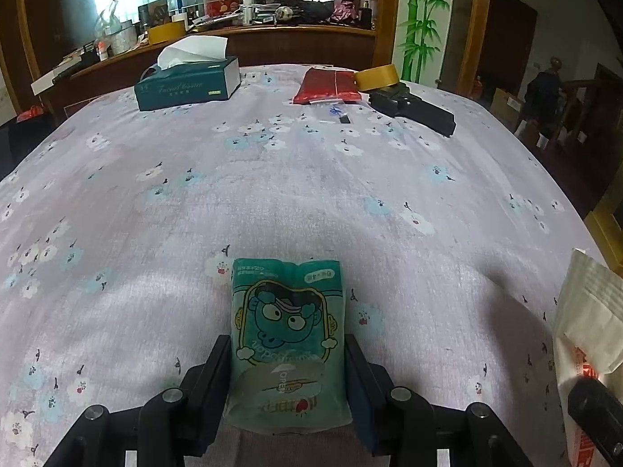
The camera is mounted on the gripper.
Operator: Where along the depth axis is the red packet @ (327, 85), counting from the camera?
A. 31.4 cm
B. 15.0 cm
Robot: A
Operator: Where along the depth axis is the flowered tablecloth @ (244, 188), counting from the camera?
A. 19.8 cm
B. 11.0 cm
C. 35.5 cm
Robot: A
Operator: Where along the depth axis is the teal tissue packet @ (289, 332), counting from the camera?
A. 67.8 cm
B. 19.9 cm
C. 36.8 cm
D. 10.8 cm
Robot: D
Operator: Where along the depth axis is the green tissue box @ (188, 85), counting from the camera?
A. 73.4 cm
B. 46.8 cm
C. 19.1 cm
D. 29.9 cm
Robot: D
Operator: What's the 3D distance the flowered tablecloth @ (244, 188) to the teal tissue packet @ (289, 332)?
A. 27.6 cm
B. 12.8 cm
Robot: B
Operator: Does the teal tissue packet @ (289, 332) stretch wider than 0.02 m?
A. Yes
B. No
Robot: A
